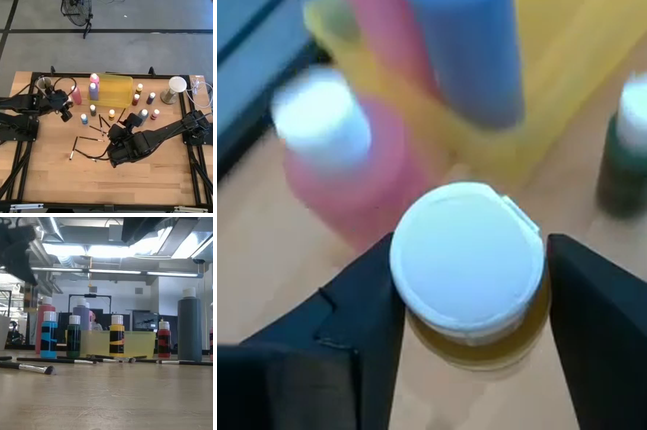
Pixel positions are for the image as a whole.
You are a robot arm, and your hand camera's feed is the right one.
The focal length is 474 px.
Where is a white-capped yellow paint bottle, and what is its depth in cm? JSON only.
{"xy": [468, 268], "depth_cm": 8.3}
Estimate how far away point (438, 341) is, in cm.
9.0
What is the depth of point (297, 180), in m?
0.17
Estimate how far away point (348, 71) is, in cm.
34.8
